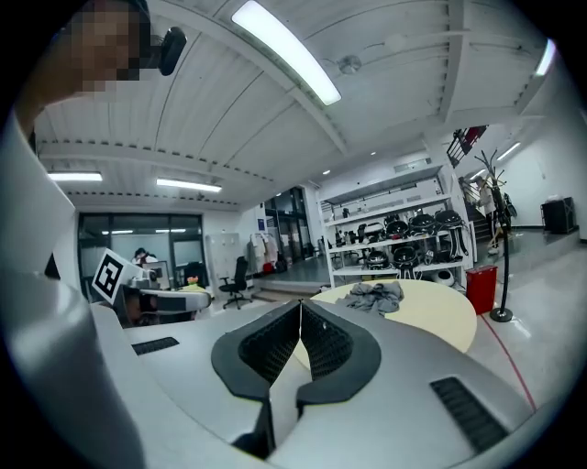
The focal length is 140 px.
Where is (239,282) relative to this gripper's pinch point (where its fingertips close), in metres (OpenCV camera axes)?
(-1.364, 1.114, 2.938)

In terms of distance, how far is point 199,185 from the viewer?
84.91 inches

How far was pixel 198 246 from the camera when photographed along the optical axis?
361.6cm

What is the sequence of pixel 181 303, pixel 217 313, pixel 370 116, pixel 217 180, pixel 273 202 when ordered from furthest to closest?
pixel 273 202, pixel 217 180, pixel 217 313, pixel 370 116, pixel 181 303

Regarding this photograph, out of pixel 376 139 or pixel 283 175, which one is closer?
pixel 376 139

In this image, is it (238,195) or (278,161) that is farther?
(238,195)

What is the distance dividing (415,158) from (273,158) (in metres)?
7.33

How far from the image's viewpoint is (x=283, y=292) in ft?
10.27

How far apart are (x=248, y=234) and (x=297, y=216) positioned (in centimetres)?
269.8

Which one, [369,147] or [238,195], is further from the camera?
[238,195]

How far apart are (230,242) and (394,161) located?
27.219ft

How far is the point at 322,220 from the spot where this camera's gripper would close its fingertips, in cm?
215.3

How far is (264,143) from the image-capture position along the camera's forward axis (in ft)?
6.59

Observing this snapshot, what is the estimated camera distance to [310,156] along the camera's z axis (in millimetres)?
2579

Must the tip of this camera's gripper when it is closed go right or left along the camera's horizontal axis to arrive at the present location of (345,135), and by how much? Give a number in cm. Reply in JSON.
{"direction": "right", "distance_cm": 83.8}

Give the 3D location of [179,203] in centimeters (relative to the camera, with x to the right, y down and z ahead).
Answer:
(-330.1, -83.3, 312.9)

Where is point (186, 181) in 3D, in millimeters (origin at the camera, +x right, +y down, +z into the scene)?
(-1941, -908, 1957)

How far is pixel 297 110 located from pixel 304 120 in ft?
0.71

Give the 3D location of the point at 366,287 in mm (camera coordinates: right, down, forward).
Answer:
(446, 349, 812)

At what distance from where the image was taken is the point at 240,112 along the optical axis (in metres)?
1.32

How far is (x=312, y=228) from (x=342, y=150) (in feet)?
14.84

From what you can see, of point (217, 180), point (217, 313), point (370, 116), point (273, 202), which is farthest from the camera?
point (273, 202)

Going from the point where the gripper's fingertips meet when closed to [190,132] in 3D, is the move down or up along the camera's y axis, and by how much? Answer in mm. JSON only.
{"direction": "up", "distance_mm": 1445}

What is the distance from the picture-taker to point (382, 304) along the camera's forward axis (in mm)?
617

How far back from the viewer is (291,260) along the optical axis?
6016mm

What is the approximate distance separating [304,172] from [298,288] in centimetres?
260.4

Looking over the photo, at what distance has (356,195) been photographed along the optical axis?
2.19 m
